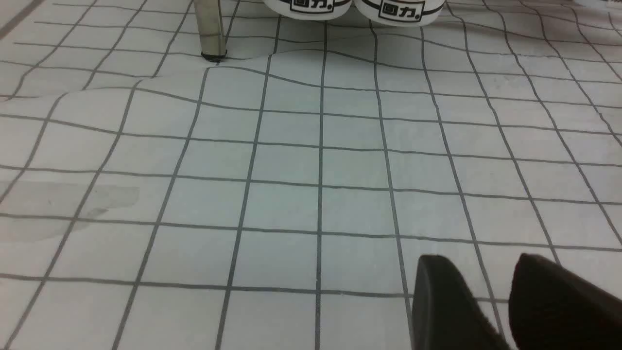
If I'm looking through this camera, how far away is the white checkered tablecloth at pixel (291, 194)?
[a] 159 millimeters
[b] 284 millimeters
b
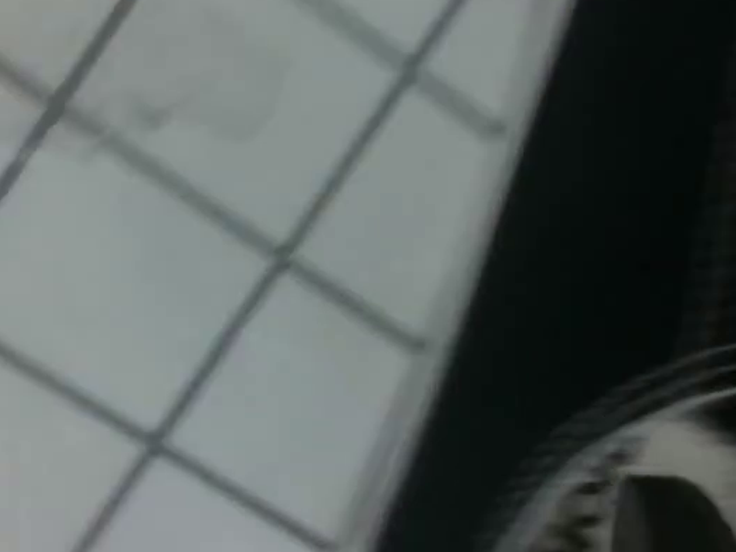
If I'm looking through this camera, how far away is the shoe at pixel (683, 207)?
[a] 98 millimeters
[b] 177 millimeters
b
